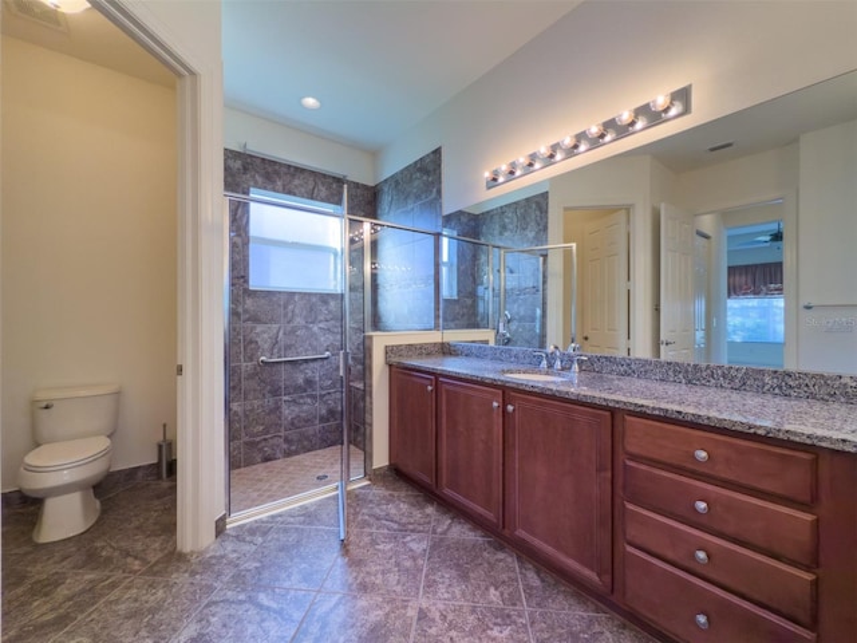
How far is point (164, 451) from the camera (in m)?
2.520
